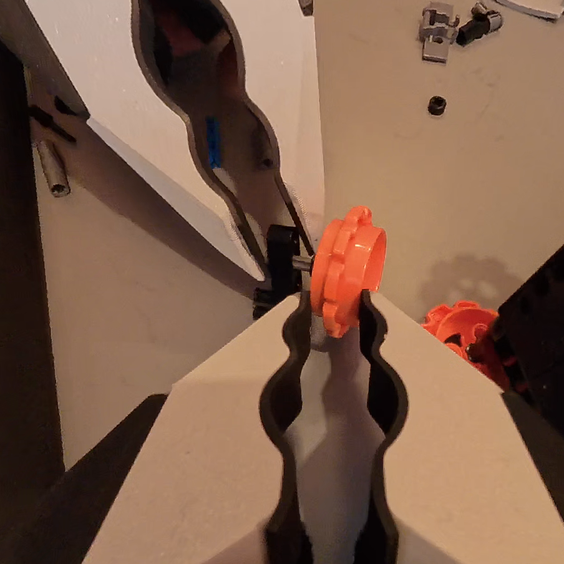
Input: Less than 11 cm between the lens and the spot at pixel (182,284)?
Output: no
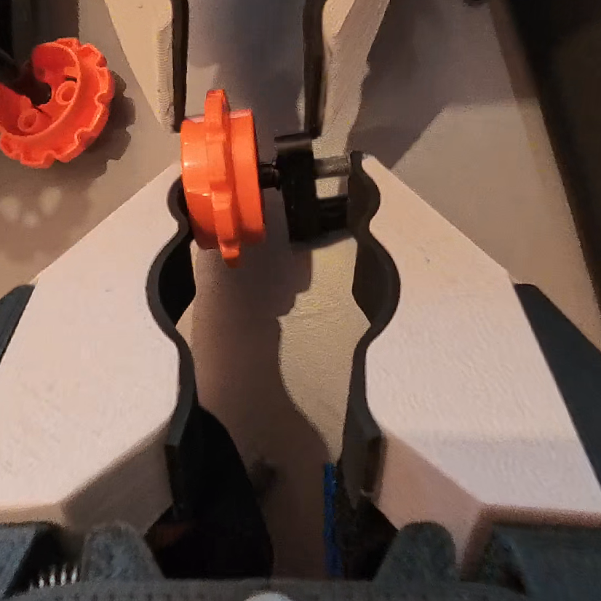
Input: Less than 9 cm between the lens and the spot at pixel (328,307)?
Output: no
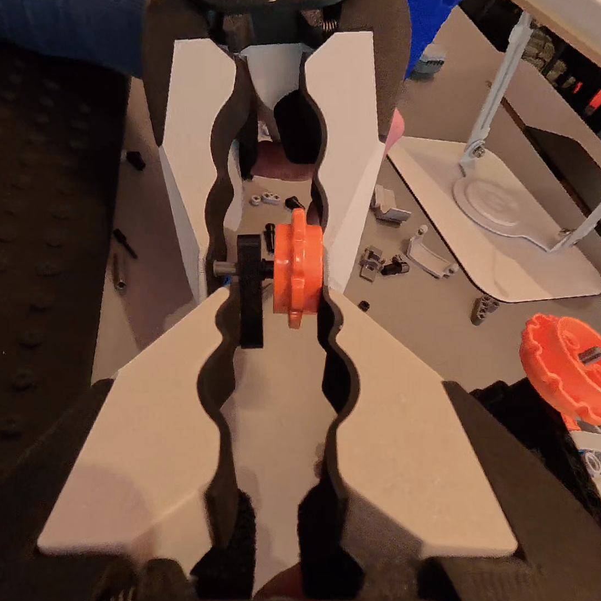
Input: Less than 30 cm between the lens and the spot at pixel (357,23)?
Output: yes
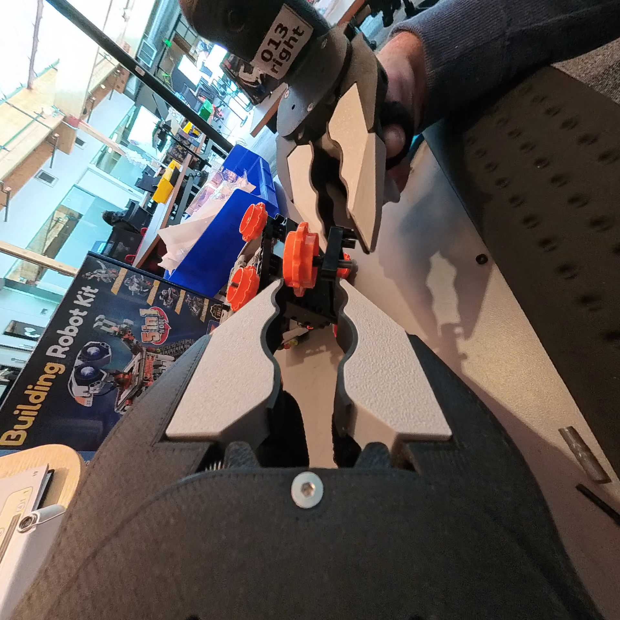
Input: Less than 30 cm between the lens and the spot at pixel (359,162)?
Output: yes
